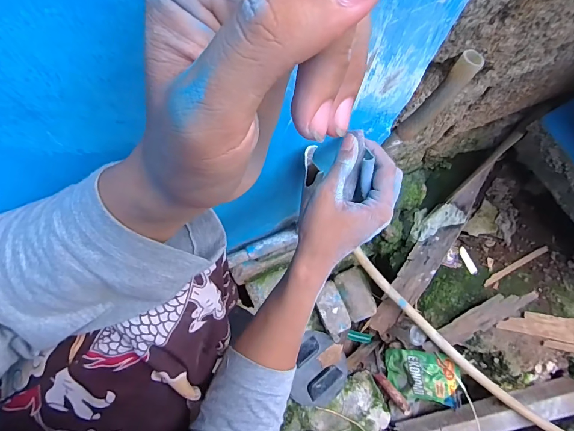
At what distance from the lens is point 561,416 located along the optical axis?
667 mm

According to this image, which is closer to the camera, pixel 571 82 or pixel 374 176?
pixel 374 176

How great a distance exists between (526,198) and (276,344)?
0.644 m

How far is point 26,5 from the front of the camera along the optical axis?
12.5cm

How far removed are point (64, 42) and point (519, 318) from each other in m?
0.788

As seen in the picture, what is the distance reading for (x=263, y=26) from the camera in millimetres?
78

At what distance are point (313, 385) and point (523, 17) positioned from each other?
2.124 feet

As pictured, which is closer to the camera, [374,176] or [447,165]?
[374,176]

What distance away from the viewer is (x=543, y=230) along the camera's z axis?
2.308 ft

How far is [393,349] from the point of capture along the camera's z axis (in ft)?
2.497

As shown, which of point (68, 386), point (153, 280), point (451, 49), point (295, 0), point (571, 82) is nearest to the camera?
point (295, 0)

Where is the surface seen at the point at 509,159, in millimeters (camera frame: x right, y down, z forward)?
(462, -117, 723)

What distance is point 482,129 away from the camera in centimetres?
66.0

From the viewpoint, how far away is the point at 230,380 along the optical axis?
353 mm

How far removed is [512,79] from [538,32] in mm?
117

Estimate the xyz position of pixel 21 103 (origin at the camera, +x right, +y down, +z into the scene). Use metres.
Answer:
(-0.125, -0.052, 0.164)

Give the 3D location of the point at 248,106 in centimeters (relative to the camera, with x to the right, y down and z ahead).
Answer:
(-1.0, -2.9, 9.3)

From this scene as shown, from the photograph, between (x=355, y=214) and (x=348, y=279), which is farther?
(x=348, y=279)

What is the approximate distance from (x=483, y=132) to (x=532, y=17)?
0.378m

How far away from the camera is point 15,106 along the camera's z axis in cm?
16.4

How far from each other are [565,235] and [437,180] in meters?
0.261

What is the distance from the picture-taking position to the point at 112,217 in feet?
0.554

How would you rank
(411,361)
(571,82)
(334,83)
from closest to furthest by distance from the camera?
(334,83)
(571,82)
(411,361)
